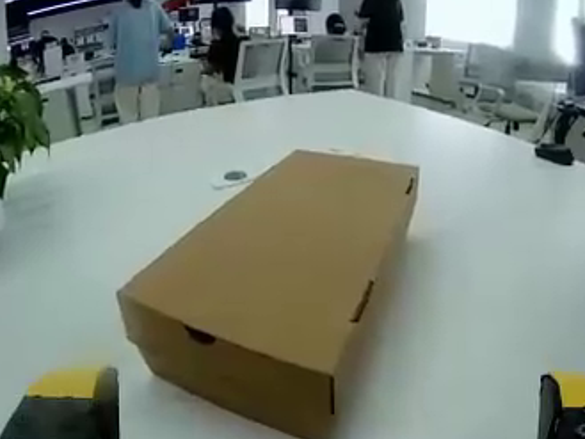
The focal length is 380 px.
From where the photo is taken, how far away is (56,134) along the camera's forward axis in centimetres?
262.6

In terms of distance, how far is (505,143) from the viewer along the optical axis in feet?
2.539

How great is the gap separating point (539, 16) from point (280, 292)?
15.948ft

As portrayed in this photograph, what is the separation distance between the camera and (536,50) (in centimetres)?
343.1

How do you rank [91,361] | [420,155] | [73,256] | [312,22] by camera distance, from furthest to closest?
[312,22]
[420,155]
[73,256]
[91,361]

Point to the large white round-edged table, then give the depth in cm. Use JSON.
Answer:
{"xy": [493, 255], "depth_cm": 40.0}

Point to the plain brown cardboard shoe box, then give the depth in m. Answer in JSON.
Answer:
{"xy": [276, 281], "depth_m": 0.243}

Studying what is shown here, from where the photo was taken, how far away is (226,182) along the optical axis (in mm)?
612

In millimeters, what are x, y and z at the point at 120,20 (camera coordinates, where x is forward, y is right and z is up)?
(2227, -1288, 1406)

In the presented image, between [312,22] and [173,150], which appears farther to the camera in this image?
[312,22]

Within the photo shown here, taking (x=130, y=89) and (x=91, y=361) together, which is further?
(x=130, y=89)

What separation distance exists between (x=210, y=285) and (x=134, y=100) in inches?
110.52

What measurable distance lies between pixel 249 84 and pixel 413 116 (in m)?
1.951

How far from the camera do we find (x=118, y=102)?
257.5 cm

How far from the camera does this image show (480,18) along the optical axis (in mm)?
3898

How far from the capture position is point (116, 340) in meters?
0.313

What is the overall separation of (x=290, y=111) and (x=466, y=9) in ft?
14.799

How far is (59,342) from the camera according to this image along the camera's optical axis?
11.98 inches

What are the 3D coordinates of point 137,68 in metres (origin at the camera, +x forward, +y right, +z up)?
(2.439, -1.166, 1.090)
